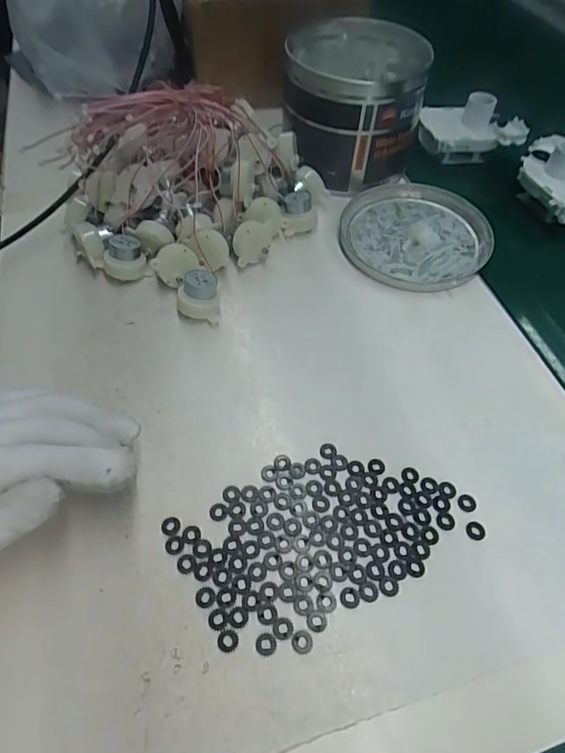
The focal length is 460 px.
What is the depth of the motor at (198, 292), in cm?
34.2
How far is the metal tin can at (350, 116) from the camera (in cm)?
45.1
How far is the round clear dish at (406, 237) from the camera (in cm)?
41.5
